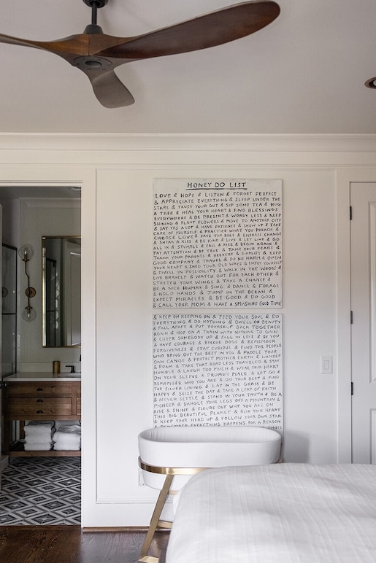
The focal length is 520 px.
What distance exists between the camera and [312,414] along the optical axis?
335 centimetres

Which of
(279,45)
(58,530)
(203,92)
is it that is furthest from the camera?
(58,530)

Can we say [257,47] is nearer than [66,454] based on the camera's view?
Yes

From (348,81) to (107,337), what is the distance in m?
2.03

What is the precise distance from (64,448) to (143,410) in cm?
180

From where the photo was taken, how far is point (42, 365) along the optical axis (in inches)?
204

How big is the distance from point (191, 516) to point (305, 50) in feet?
6.18

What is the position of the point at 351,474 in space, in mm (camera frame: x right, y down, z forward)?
(609, 720, 1908)

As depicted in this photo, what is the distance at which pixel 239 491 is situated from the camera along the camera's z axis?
1.73 meters

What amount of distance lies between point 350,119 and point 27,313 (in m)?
3.57

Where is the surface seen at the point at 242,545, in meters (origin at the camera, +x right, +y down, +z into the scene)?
(0.14, 0.68, 1.31)

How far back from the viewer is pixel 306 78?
2.51 meters

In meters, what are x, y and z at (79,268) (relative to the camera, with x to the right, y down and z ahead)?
(-1.08, -0.13, 5.26)

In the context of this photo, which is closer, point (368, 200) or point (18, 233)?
point (368, 200)

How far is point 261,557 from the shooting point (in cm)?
124

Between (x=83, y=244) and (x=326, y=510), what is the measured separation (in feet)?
7.70

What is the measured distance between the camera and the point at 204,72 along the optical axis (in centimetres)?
245

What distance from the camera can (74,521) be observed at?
3.44 metres

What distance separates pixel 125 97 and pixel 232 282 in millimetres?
1613

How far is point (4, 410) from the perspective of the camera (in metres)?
4.58

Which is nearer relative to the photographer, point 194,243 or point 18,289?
point 194,243

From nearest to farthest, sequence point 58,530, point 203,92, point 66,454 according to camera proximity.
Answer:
point 203,92, point 58,530, point 66,454

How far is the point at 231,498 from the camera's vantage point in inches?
65.3
